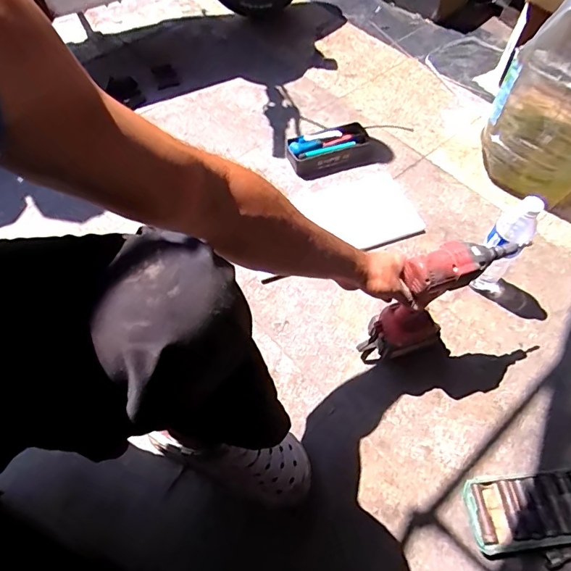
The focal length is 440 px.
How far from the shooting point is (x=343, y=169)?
41.59 inches

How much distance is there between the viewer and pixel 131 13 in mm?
1377

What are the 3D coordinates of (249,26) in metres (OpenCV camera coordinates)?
(-0.108, -0.779, 1.322)

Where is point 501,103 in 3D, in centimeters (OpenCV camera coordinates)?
(47.2, -39.6, 95.8)

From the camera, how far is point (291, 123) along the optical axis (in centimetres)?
112.0

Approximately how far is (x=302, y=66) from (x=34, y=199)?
812 mm

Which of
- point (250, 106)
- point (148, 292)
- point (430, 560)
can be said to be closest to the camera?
point (148, 292)

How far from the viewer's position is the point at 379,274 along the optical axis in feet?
2.005

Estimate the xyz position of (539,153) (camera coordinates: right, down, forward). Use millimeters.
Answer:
(542, -282, 937)

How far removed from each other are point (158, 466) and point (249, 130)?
814mm

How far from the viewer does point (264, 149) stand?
1.099 metres

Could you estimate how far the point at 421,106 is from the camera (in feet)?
3.962

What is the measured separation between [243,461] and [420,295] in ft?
1.168

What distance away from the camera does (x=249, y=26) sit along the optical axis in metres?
1.322

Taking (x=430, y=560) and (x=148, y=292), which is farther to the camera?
(x=430, y=560)

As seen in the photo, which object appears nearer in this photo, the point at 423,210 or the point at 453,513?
the point at 453,513

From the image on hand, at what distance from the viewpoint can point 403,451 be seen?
0.724 metres

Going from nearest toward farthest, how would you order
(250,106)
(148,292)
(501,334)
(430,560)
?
(148,292) → (430,560) → (501,334) → (250,106)

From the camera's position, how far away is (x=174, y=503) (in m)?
0.681

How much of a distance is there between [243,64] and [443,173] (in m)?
0.649

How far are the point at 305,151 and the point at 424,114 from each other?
16.41 inches

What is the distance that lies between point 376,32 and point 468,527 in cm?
127.8

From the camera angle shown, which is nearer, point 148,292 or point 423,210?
point 148,292
